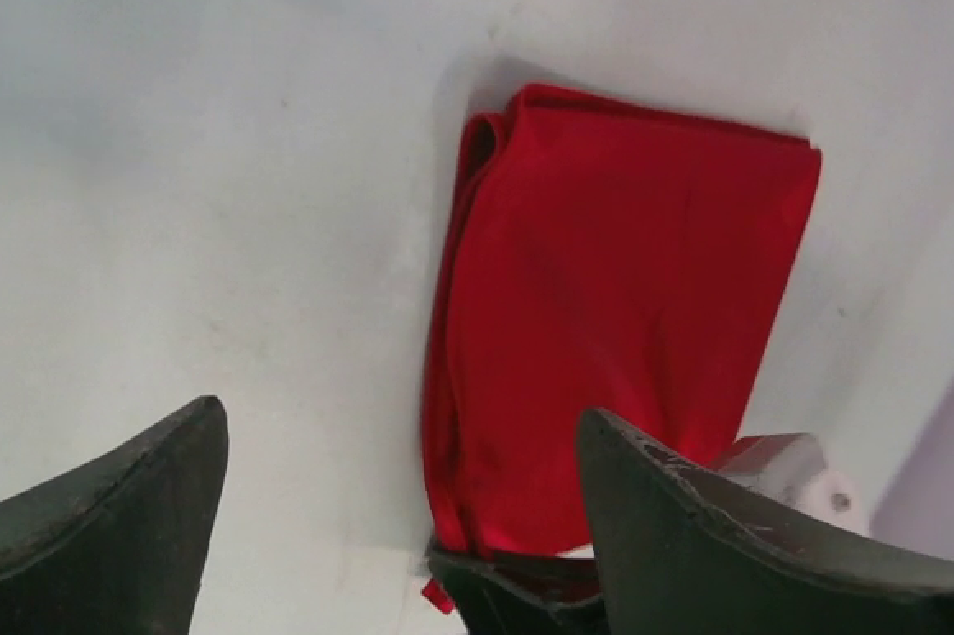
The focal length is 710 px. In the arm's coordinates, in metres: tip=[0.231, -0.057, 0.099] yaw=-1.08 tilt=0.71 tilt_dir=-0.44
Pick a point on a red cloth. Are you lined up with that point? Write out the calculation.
Red cloth: pixel (631, 209)
Going straight down, the gripper lands at: (226, 279)
Gap right in the picture: about 0.180 m
Gap up in the picture: about -0.008 m (as if seen from straight overhead; perspective puts the point's pixel above the landing spot)
Picture right, in the arm's axes = (cos(yaw), sin(yaw)) = (cos(-1.08), sin(-1.08)) = (0.471, -0.882)
Picture up, in the arm's axes = (-sin(yaw), cos(yaw)) = (0.882, 0.471)
Move = gap right * picture right + gap up * picture up = 0.180 * (0.471, -0.882) + (-0.008) * (0.882, 0.471) = (0.078, -0.163) m
Target = tip + move = (0.231, -0.057) + (0.078, -0.163) = (0.309, -0.220) m
Length of the move = sqrt(0.078^2 + (-0.163)^2) = 0.181 m
Lined up (within 0.02 m)? 0.181 >= 0.02, so no
